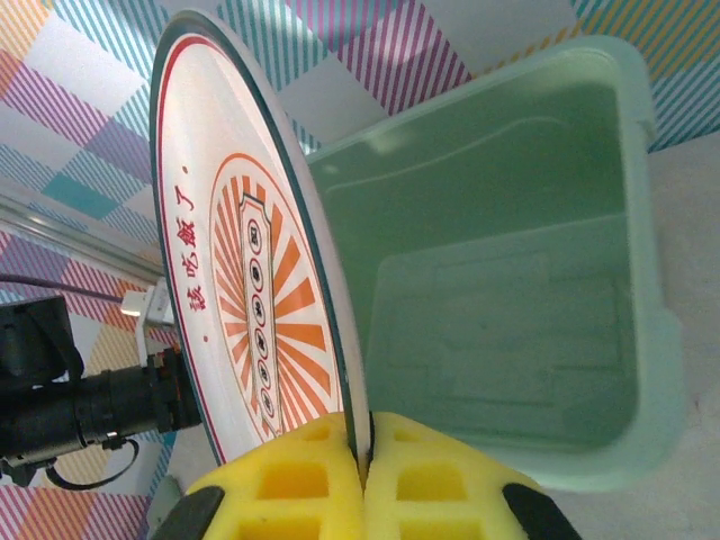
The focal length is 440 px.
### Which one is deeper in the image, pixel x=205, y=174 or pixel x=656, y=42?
pixel x=656, y=42

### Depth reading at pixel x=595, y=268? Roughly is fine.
37 cm

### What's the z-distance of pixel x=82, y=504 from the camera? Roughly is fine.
69 cm

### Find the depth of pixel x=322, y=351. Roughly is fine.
12 cm

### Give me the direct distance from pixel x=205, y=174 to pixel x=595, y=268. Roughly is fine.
33 cm

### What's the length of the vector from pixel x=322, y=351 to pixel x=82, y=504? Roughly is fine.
79 cm

